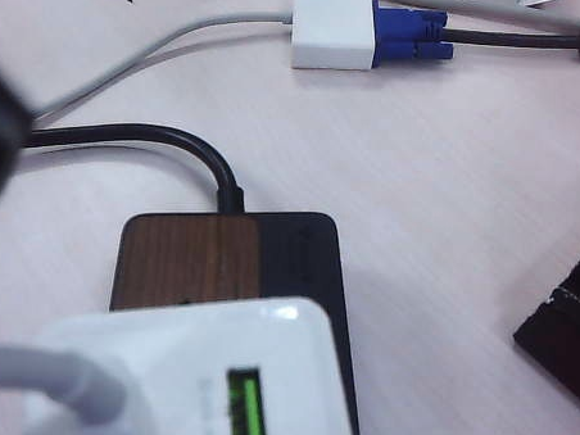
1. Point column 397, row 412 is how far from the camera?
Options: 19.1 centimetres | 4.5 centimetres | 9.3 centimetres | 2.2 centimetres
19.1 centimetres
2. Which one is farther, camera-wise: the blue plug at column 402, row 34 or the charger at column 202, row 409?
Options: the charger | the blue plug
the blue plug
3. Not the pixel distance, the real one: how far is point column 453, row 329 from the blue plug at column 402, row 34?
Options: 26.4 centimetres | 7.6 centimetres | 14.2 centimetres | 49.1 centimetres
14.2 centimetres
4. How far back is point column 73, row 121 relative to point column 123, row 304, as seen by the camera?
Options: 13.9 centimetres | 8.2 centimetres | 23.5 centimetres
8.2 centimetres
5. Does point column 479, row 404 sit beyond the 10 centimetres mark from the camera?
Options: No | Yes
Yes
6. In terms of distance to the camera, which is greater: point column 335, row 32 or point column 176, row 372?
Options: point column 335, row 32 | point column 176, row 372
point column 335, row 32
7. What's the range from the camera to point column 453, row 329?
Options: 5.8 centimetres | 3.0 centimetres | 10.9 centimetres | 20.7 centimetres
20.7 centimetres
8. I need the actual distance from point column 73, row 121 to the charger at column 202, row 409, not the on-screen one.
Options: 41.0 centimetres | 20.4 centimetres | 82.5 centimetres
20.4 centimetres
